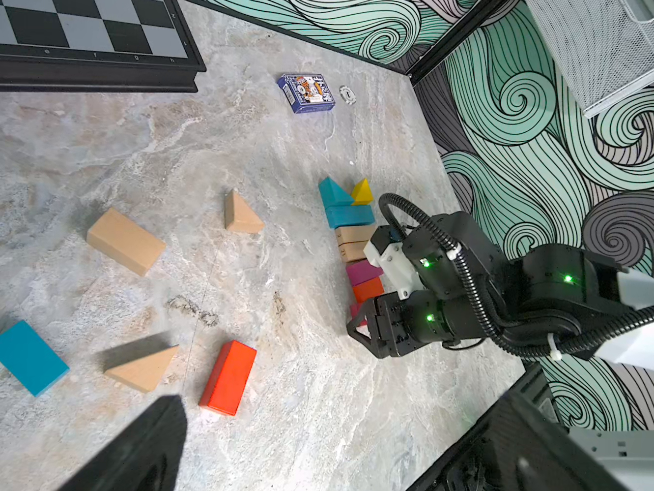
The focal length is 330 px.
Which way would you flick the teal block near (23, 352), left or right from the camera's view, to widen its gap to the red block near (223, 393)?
left

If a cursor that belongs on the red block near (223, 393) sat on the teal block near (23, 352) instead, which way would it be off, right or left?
left

